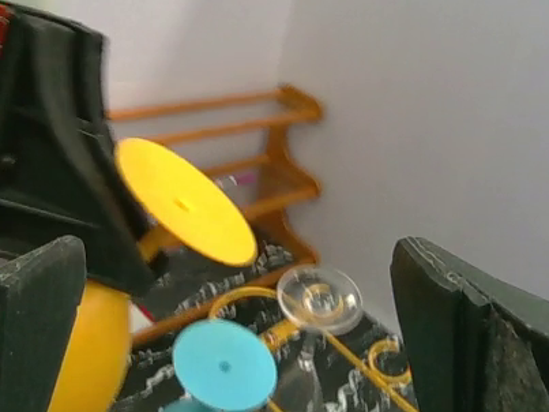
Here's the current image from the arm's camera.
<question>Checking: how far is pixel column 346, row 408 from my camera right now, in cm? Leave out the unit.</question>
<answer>77.6</answer>
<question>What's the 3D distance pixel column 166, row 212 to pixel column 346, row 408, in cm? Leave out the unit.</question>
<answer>64.5</answer>
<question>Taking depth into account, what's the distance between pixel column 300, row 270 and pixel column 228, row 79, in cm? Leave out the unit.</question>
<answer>50.6</answer>
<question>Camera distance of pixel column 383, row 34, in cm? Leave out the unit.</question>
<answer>80.0</answer>
